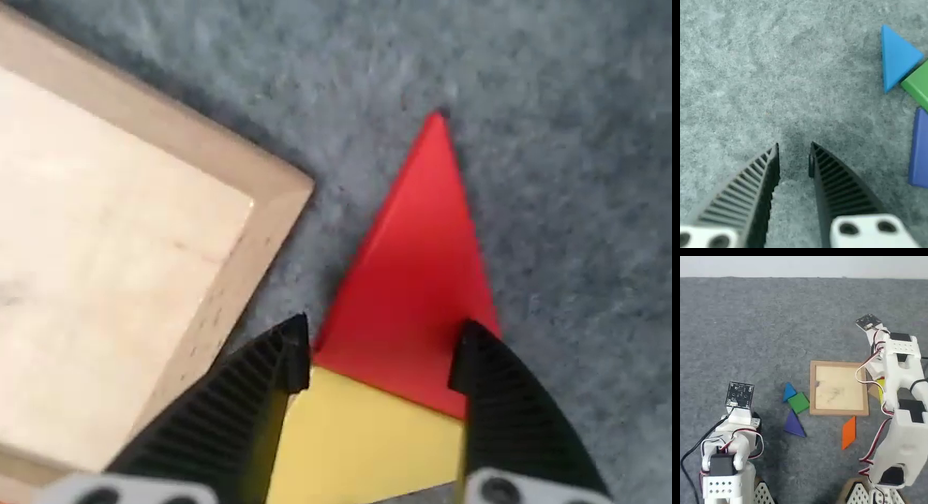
How far from the red triangle at (414,276) is the point at (539,34)? Answer: Around 5.9 cm.
Figure out whether the red triangle at (414,276) or the point at (548,420) is nearer the camera. Answer: The point at (548,420).
At what distance from the camera does the point at (308,34) appear? Answer: Around 10.1 cm.
Which lies at the greater depth: the point at (539,34) or the point at (114,410)? Answer: The point at (114,410).
Say the depth of the point at (238,277). Answer: Around 11.2 cm.
How far into the scene is the point at (661,432), counting from the camera? Answer: Around 14.0 cm.
What's the 3D distance the point at (358,150) to the point at (308,34)? Answer: Around 2.6 cm.
